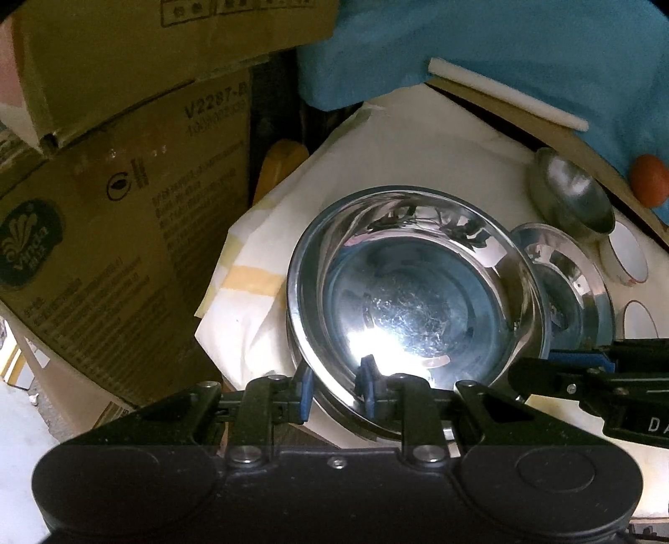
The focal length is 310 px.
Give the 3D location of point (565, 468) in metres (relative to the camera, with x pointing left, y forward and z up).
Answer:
(-0.046, 0.043, -0.036)

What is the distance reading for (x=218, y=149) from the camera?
0.179m

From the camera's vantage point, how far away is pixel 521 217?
249 millimetres

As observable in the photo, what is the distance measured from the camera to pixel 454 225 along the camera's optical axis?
18.0 cm

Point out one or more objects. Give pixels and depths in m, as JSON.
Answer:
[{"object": "shiny steel bowl", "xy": [412, 301], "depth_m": 0.168}, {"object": "pale cloth-covered table", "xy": [418, 142], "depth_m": 0.268}]

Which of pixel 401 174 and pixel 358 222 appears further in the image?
pixel 401 174

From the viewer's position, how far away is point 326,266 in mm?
165

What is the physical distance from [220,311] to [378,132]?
0.210m

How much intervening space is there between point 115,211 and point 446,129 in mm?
304

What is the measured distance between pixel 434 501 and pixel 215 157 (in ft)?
0.687

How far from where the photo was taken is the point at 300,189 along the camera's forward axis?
19.4 centimetres

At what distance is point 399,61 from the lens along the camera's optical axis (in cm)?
23.2

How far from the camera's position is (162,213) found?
0.166 meters

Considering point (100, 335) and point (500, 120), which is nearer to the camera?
point (100, 335)

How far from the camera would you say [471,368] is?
0.161 m

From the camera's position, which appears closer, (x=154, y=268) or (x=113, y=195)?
(x=113, y=195)

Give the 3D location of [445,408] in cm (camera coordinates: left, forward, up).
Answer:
(-3.4, 8.9, -3.6)

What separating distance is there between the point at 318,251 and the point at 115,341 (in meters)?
0.154
